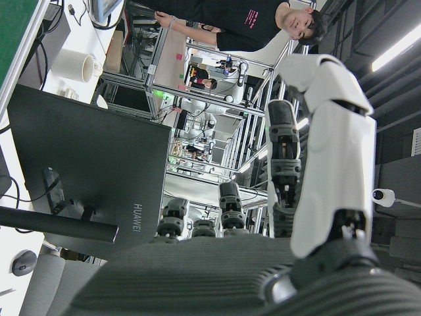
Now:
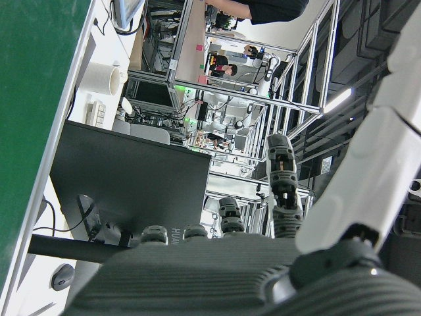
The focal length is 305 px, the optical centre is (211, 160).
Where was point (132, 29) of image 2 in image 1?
[109, 25]
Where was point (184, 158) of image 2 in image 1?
[145, 129]
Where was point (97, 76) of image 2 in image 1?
[70, 61]
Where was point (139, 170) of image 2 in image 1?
[102, 141]
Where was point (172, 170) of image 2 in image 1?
[133, 141]
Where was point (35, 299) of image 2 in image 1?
out of view
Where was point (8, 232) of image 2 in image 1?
out of view
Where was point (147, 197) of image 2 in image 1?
[110, 169]
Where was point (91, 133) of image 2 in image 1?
[57, 101]
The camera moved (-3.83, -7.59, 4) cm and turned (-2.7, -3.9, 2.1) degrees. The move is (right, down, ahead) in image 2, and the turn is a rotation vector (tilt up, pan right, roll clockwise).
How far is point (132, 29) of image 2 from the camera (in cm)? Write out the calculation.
In image 1: (109, 25)
Lens distortion: small
Without the rotation = (109, 25) rotated by (2.7, 3.9, -2.1) degrees = (125, 14)
Shift in y = 14 - 29 = -15 px
Pixels from centre = 14 - 160 = -146 px
Depth = (focal length * move down - pixels from centre * move ahead) / shift = (305 * (-7.59) - (-146) * 4) / (-15) = (-2314.95 - (-584)) / (-15) = -1730.95 / (-15) = 115.4 cm
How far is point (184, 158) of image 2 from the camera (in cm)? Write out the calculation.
In image 1: (145, 129)
Lens distortion: small
Without the rotation = (145, 129) rotated by (2.7, 3.9, -2.1) degrees = (165, 117)
Shift in y = 117 - 158 = -41 px
Pixels from centre = 117 - 160 = -43 px
Depth = (focal length * move down - pixels from centre * move ahead) / shift = (305 * (-7.59) - (-43) * 4) / (-41) = (-2314.95 - (-172)) / (-41) = -2142.95 / (-41) = 52.3 cm
